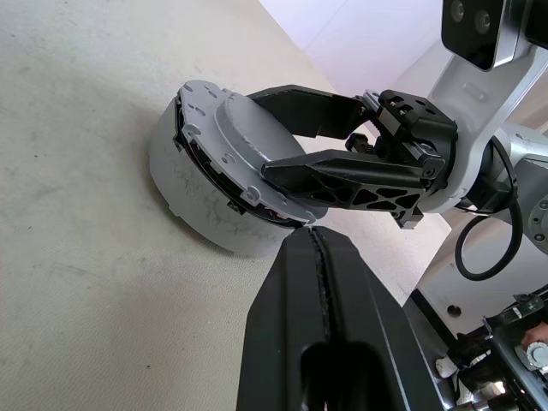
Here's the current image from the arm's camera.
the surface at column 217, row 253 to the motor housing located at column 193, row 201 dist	30 mm
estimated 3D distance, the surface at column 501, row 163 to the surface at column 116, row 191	200 mm
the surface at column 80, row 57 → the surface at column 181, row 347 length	168 mm
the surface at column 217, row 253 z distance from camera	167 mm
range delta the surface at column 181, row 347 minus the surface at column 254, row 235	-31 mm
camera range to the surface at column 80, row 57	188 mm
